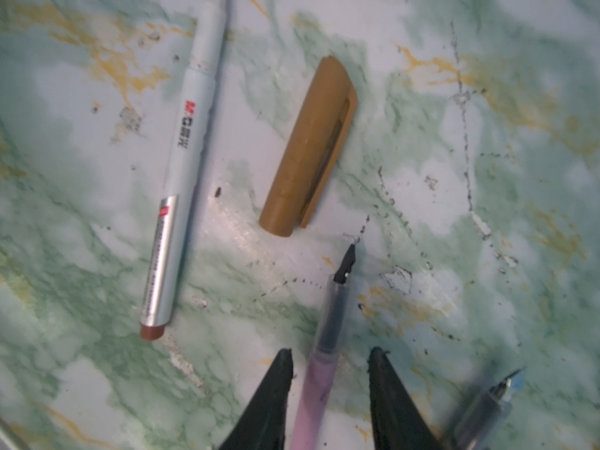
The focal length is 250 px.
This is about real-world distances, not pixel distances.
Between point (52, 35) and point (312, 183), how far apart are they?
0.115 meters

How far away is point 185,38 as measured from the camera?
0.096m

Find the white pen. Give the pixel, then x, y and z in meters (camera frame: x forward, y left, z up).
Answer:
[182,171], at (0.098, 0.043, 0.019)

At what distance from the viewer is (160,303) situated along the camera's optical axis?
10.9 centimetres

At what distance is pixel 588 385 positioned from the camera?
87mm

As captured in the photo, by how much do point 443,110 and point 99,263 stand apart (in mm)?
152

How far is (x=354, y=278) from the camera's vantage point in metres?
0.099

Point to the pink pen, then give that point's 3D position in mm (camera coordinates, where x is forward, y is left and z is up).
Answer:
(319, 381), at (102, -8, -59)

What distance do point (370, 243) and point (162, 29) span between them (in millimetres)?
108

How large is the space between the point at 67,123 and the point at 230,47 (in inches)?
2.92

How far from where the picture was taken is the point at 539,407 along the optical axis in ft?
0.303

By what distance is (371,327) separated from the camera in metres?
0.101

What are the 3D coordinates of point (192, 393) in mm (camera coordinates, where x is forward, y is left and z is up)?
(124, 48, -73)

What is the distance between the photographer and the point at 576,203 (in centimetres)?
7.8

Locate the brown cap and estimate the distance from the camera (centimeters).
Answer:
[311,148], 8.3 centimeters

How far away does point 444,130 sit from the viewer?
0.272 feet

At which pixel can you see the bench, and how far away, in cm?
[533,195], 8.0 cm

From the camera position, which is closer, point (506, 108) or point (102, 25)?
point (506, 108)

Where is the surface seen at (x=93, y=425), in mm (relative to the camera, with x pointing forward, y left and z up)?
(138, 100, -91)
